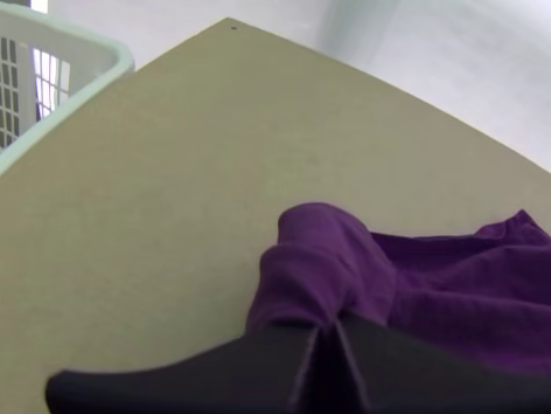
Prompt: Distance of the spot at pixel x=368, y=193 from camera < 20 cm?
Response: No

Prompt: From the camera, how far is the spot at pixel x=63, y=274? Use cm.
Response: About 20.5 cm.

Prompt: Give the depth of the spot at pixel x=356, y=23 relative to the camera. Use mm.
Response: Its depth is about 491 mm.

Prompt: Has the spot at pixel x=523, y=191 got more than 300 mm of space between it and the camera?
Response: Yes

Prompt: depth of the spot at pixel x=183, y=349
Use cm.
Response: Somewhere near 19.5 cm.

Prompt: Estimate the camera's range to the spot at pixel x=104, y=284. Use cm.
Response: Depth: 20.7 cm.

